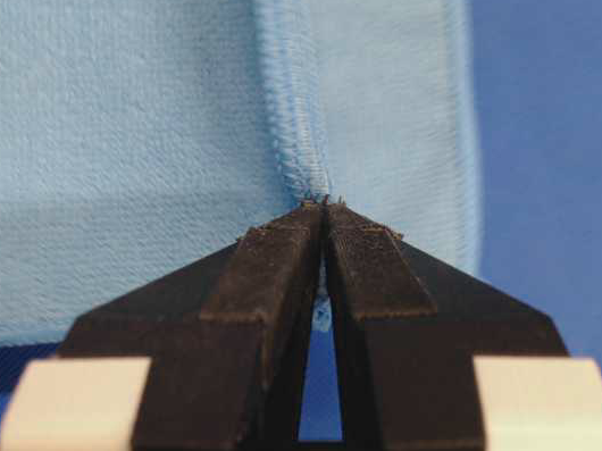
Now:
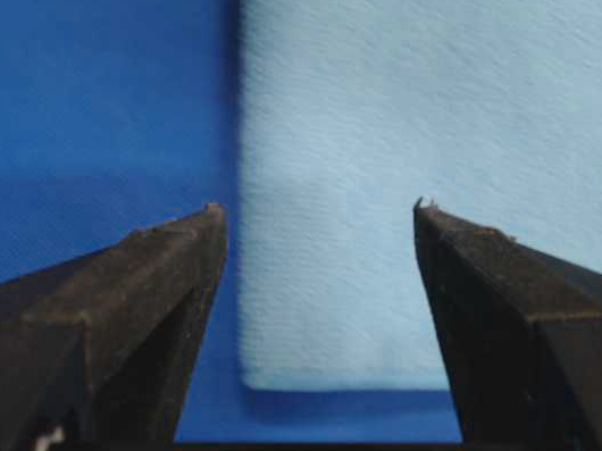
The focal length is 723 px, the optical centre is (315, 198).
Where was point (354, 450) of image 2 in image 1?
on the gripper
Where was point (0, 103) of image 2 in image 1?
out of view
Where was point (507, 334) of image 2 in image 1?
on the gripper
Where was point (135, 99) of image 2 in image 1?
out of view
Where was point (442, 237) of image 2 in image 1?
on the gripper
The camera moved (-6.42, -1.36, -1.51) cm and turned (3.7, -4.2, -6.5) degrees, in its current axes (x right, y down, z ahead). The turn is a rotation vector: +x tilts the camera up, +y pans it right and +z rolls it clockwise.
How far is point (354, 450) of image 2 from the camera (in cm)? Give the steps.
Same point in image 1: it moves with the camera, so can't triangulate
Estimated depth ≈ 7.4 cm
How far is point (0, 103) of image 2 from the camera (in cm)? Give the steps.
Same point in image 1: out of view, so can't triangulate
Estimated depth ≈ 20.0 cm
